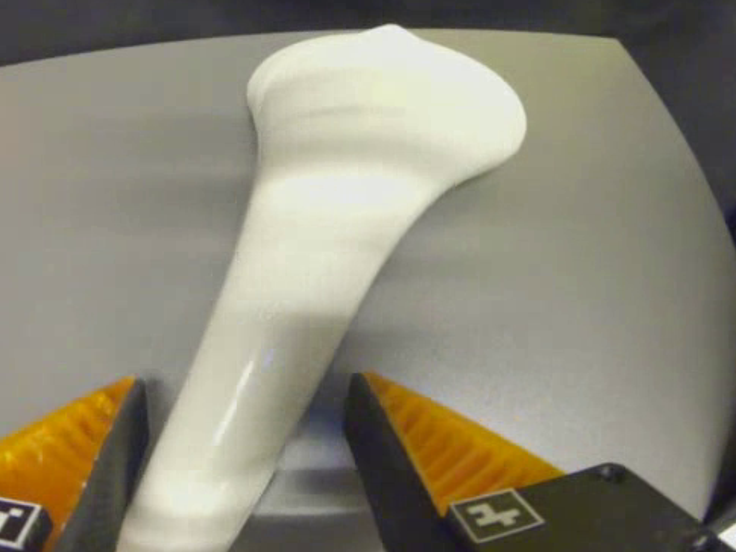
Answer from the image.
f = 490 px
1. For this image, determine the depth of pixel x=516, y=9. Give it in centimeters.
That's 36.4 cm.
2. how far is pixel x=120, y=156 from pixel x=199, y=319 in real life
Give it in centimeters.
Close to 7.7 cm.
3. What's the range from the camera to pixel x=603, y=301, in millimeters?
I'd say 164 mm.
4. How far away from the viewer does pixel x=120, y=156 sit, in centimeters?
15.6 cm or so.
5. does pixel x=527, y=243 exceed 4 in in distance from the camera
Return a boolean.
True
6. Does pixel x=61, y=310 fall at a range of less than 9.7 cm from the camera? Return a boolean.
False
